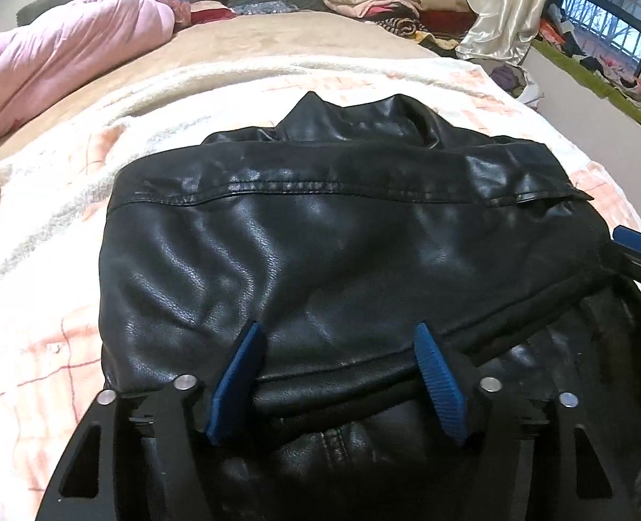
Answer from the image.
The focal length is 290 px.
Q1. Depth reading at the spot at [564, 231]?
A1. The z-distance from the camera to the spot at [564, 231] is 0.173 metres.

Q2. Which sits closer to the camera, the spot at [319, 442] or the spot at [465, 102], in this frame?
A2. Comparing the spot at [319, 442] with the spot at [465, 102], the nearer to the camera is the spot at [319, 442].

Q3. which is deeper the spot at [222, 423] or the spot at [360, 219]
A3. Of the spot at [222, 423] and the spot at [360, 219], the more remote from the camera is the spot at [360, 219].

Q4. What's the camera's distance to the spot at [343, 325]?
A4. The picture puts the spot at [343, 325] at a depth of 0.124 metres.

